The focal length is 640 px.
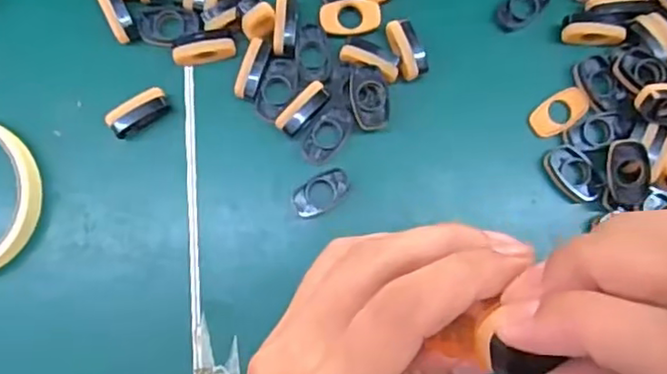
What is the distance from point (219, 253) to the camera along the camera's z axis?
0.338 meters

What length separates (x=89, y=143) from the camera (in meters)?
0.342

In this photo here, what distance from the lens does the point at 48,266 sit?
330mm

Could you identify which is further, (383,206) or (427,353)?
(383,206)

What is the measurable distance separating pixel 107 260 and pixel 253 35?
140mm

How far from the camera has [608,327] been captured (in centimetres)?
13.9

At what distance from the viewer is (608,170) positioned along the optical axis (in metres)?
0.331

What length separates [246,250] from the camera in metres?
0.339

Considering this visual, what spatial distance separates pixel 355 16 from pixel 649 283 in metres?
0.240

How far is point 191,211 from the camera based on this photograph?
339 millimetres

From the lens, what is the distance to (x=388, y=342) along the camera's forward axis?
0.539ft

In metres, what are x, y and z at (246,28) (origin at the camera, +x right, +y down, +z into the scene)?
(-0.045, -0.083, 0.332)

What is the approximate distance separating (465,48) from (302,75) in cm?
9.4

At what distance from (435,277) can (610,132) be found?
0.224 metres

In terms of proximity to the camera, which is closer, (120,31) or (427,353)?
(427,353)

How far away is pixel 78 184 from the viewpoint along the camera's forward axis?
1.115 ft

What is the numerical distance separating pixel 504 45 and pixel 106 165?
0.229 metres

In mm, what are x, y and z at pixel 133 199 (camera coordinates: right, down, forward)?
(-107, 7, 339)

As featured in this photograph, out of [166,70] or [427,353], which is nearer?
[427,353]

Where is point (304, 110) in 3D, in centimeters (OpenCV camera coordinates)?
(-1.5, -4.0, 32.8)

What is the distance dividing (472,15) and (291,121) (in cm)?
12.2
